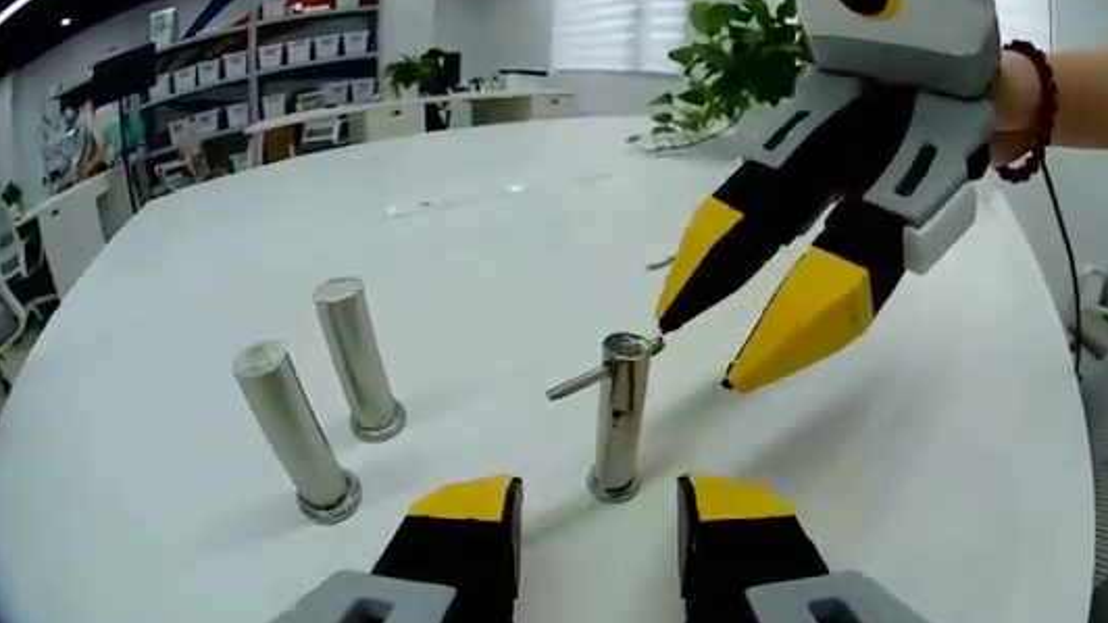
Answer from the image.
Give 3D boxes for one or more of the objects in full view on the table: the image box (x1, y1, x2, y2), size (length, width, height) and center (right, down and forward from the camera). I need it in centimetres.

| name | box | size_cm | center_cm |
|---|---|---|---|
| silver metal cylinder | [587, 333, 658, 502] | [1.5, 0.9, 6.3] | [2.0, 3.7, 13.2] |

